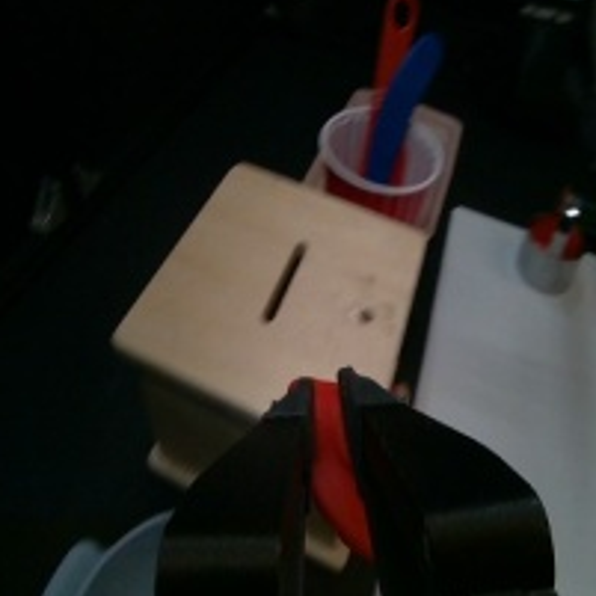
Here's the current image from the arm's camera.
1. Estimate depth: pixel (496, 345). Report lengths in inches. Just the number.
15.0
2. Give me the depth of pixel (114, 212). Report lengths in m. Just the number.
0.495
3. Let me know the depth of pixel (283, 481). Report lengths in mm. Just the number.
85
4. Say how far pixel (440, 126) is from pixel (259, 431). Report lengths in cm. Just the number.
52.6
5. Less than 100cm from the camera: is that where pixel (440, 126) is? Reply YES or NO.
YES
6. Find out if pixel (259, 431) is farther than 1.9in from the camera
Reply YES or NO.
YES
